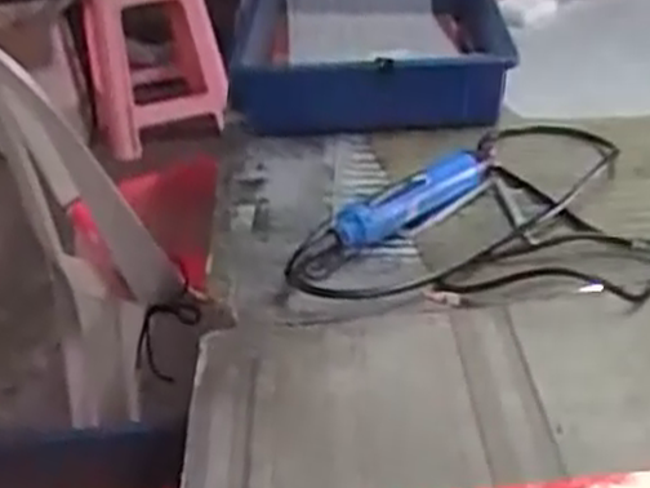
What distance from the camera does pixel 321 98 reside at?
99.9 cm

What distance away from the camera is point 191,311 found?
117.3 centimetres

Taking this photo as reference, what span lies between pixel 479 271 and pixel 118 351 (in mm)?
668

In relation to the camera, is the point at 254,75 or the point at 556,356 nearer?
the point at 556,356

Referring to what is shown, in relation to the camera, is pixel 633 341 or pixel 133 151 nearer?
pixel 633 341

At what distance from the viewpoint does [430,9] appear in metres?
1.263

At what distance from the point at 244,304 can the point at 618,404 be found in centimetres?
28.7

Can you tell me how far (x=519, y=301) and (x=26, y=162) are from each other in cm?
77.6

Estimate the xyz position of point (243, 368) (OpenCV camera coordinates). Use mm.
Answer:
(-53, 83, 631)

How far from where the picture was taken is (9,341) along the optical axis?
1.973 m

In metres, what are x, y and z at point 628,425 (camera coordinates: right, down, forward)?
(0.183, 0.109, 0.555)

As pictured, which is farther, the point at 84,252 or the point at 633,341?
the point at 84,252

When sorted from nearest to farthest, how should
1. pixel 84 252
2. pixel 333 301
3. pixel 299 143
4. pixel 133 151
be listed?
pixel 333 301 < pixel 299 143 < pixel 84 252 < pixel 133 151

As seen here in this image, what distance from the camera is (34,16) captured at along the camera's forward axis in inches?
108.06

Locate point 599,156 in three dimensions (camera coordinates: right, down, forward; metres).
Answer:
(0.252, -0.080, 0.867)

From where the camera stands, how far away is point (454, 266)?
2.430ft

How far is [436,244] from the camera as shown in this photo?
0.770m

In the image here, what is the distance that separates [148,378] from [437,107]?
0.516 meters

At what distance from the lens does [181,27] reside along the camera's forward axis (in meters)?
2.505

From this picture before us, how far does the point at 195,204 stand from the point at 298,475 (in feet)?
4.225

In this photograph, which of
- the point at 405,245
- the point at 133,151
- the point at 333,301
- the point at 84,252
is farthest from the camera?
the point at 133,151

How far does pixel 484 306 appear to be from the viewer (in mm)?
678

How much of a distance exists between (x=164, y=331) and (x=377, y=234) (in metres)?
0.495
